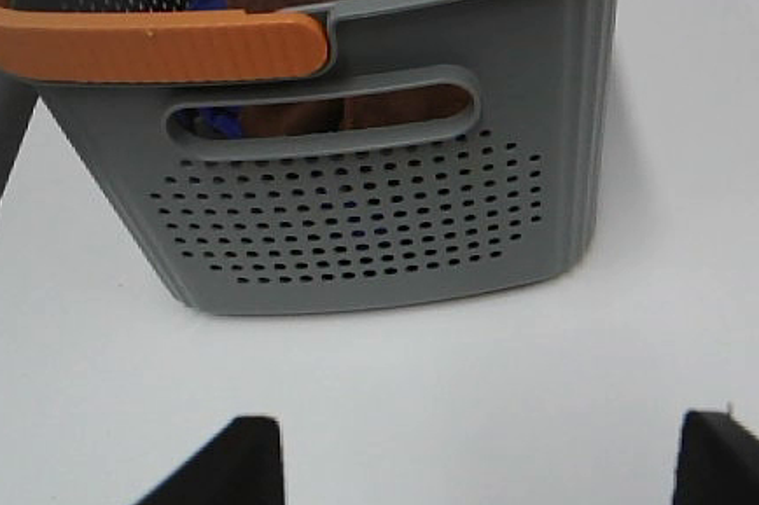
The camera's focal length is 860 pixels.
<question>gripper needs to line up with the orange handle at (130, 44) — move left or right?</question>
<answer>left</answer>
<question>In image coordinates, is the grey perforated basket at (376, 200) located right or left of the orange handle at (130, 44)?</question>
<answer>right</answer>
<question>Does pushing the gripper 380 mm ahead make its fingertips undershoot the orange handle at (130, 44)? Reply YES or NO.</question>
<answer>NO</answer>
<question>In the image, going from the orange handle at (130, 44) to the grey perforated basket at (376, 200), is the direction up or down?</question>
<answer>down</answer>
